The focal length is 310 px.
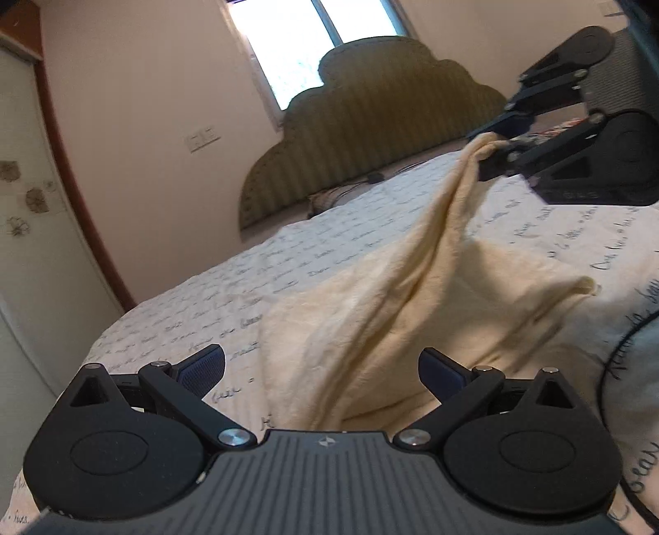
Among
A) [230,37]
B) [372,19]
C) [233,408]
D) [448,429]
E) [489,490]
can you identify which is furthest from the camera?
[372,19]

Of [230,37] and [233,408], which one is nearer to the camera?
[233,408]

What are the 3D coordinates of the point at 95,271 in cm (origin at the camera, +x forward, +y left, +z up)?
(131.1, 123.0, 1.9)

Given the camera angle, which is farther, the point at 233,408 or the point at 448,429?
the point at 233,408

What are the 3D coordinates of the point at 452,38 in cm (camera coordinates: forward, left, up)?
(154.1, -88.7, 166.1)

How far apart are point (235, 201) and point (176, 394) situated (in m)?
1.585

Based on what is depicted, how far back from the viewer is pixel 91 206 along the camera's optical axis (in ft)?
4.329

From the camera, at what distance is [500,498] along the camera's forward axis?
1.47 inches

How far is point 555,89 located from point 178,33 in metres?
1.907

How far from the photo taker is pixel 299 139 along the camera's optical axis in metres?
1.499

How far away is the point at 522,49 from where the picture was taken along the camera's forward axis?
1398mm

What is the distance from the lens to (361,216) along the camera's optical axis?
644 millimetres

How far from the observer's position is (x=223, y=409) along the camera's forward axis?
24.7cm

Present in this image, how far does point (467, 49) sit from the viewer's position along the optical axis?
5.181ft

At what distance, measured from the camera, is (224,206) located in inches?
60.29

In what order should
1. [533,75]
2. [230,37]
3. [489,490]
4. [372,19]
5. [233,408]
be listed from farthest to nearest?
[372,19] → [230,37] → [233,408] → [533,75] → [489,490]

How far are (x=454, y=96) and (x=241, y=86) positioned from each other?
1.322m

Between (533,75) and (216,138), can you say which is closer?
(533,75)

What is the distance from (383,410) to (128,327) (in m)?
0.623

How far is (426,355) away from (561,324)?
0.126 m

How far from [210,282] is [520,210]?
2.024 feet

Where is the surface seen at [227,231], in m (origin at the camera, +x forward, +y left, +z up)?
(1.568, 0.521, 0.233)

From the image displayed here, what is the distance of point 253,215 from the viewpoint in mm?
1544
